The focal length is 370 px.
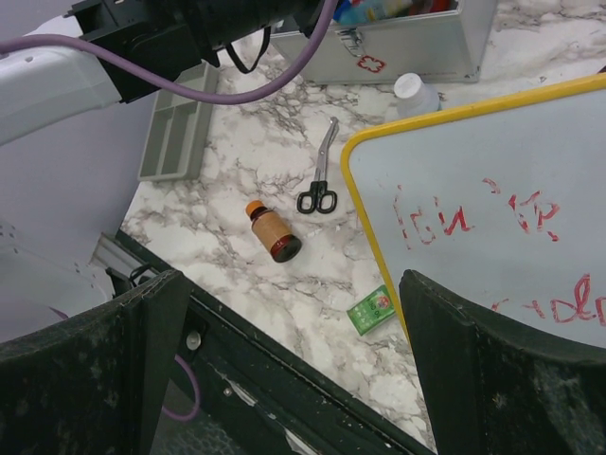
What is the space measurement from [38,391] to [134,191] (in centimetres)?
83.7

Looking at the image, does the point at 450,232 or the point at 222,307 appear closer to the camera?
the point at 450,232

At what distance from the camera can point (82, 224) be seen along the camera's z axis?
763 mm

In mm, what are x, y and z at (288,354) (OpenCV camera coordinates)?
(-24, 167, 502)

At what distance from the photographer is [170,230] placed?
68.8 centimetres

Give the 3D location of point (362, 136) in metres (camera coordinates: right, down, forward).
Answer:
(0.035, -0.059, 0.231)

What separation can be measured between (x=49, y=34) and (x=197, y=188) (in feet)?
1.358

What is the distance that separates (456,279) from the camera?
27.6 centimetres

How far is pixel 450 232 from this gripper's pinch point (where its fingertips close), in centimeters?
14.8

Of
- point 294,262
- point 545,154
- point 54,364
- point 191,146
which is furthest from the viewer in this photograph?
point 191,146

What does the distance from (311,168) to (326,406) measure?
1.056ft

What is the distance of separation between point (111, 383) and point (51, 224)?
0.773 m

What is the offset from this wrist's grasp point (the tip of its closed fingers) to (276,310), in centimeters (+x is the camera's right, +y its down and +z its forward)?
(-3.5, 9.4, 37.6)

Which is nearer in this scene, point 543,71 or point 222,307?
point 543,71

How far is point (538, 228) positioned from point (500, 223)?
21 mm

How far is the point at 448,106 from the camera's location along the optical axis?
1.507 ft

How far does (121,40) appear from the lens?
0.273 metres

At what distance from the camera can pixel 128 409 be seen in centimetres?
9.9

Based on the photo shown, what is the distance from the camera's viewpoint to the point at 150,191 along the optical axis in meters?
0.751

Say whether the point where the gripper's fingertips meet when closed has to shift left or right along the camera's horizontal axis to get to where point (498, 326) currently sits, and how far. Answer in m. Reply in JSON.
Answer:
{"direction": "right", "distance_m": 0.050}

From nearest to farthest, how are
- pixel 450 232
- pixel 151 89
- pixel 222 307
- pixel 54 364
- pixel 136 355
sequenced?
pixel 54 364 → pixel 136 355 → pixel 450 232 → pixel 151 89 → pixel 222 307

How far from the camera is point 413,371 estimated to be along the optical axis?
1.349 ft

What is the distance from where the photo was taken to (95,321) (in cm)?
8.9

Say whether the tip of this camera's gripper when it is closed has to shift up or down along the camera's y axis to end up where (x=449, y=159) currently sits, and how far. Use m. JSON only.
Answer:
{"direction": "up", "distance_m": 0.061}

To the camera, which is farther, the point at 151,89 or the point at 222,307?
the point at 222,307

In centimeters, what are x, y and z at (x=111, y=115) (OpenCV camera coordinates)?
(-38.8, -22.9, 73.3)

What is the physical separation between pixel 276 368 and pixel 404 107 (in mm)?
369
